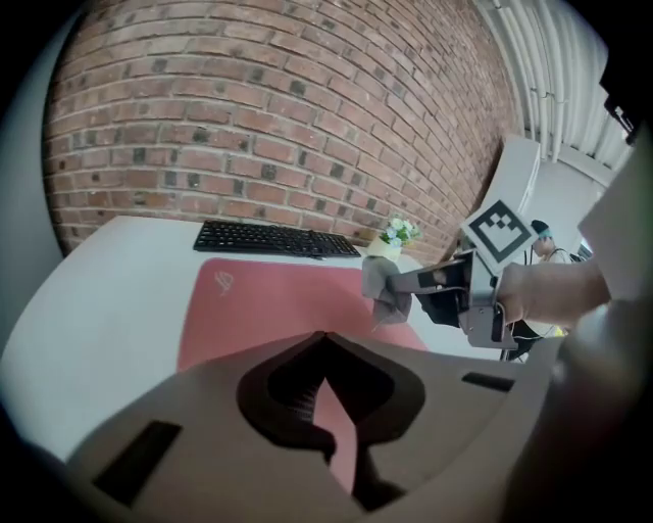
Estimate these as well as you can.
**Question:** What's the camera depth reading for point x=297, y=331 in cm? Digits only.
**Answer:** 20.9

**Question:** Camera distance of point x=382, y=209 in cm? Digits only.
**Answer:** 58.1

**Question:** Is point x=208, y=180 nearer than 60cm to the camera or not? (Y/N)
**Answer:** Y.

**Question:** Identify whichever of point x=321, y=238 and point x=381, y=268 lies farther from the camera.
**Answer:** point x=321, y=238

